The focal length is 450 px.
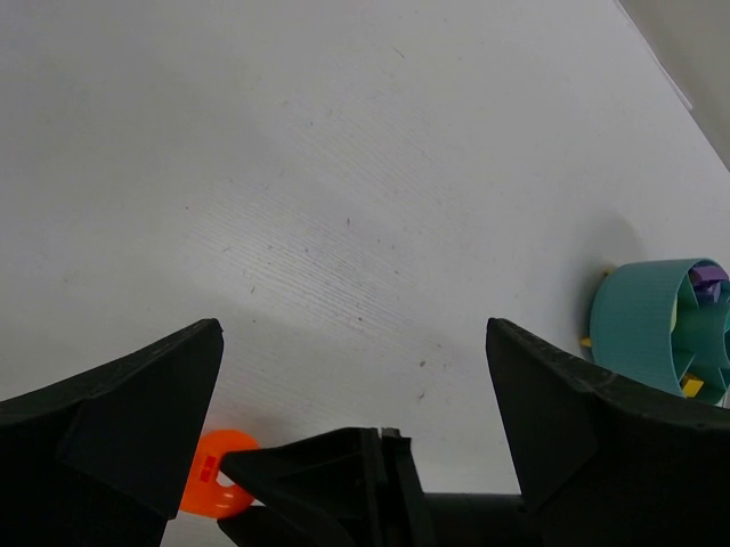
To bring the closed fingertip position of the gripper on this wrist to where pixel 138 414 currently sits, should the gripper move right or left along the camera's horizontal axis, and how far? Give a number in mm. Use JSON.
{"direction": "left", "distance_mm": 45}

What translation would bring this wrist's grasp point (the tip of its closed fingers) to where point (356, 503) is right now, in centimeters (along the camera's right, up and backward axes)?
(0.0, -8.5, -5.2)

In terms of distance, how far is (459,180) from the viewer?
391 millimetres

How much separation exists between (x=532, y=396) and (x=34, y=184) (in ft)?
0.859

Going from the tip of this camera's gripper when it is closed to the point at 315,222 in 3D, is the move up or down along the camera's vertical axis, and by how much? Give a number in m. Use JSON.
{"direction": "up", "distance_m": 0.057}

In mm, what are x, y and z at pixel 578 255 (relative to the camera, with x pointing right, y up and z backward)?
(228, 26, -480)

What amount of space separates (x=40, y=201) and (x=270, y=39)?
0.580 ft

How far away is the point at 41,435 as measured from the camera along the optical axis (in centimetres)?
7.0

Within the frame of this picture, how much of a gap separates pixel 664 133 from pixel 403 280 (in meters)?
0.471

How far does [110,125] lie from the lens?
25.2 cm

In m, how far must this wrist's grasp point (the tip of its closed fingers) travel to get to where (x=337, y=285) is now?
0.178

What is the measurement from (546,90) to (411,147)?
7.72 inches

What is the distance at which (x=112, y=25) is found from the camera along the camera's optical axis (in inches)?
9.97

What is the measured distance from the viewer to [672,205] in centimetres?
59.3

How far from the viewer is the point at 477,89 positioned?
404 mm

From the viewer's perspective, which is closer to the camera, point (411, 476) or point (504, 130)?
point (411, 476)

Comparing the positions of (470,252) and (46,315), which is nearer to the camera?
(46,315)

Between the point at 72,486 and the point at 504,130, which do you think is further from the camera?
the point at 504,130

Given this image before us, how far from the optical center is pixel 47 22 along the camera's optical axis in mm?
238

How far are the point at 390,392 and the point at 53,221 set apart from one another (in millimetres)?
249

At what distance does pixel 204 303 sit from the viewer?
10.94 inches

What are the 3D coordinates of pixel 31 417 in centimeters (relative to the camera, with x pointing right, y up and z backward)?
(-5.5, -2.2, -7.2)

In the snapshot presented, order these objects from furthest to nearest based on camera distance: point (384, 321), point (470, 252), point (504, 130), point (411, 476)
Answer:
point (504, 130), point (470, 252), point (384, 321), point (411, 476)

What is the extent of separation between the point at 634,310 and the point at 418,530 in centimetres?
34.3

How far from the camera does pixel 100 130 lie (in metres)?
0.249

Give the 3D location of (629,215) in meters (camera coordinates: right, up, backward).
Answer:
(0.315, 0.077, -0.534)

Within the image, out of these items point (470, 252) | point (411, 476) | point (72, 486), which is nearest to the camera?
point (72, 486)
